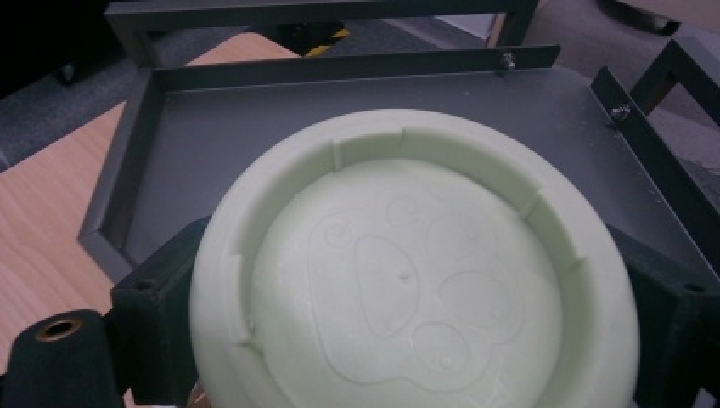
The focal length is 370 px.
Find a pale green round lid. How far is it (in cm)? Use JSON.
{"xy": [411, 283], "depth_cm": 7.1}
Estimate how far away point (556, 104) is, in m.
0.24
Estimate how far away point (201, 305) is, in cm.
6.1
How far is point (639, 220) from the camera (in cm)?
19.6
